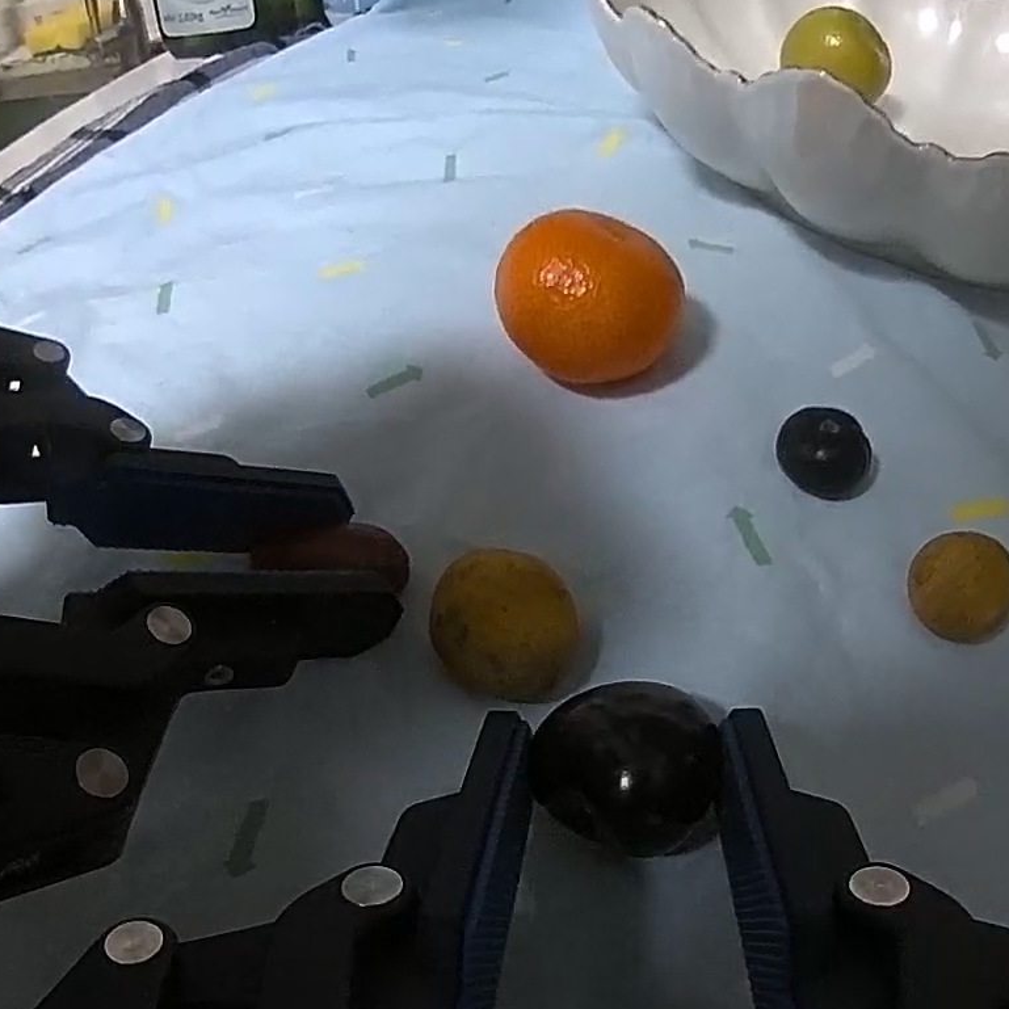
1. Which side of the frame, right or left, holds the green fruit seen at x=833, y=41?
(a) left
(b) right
b
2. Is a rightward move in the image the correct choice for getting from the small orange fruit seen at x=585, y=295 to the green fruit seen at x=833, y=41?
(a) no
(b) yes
b
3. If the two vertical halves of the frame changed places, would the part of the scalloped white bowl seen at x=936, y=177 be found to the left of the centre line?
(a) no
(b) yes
b
